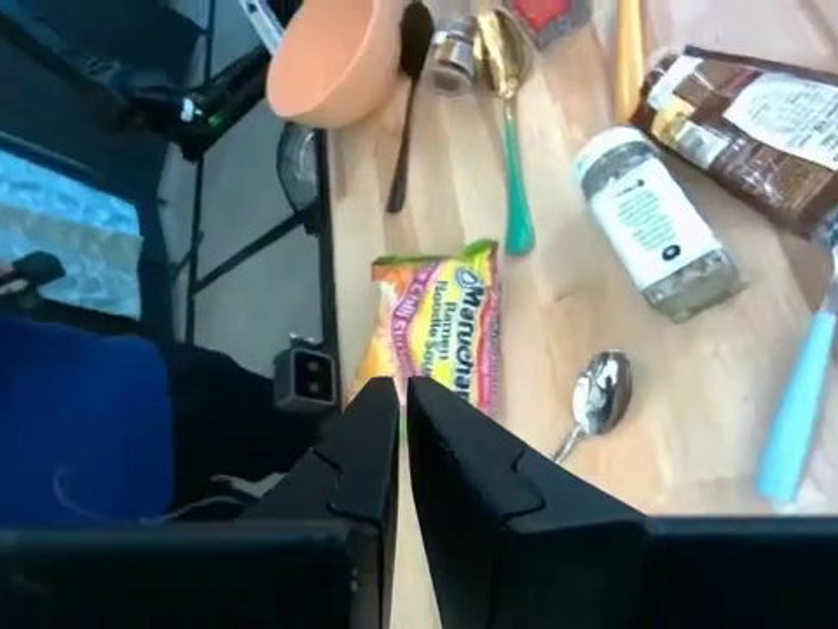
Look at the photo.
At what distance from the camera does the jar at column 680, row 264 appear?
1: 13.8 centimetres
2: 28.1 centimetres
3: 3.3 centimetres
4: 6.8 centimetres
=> 2
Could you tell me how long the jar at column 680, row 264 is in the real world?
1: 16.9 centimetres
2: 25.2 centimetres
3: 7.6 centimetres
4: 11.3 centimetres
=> 4
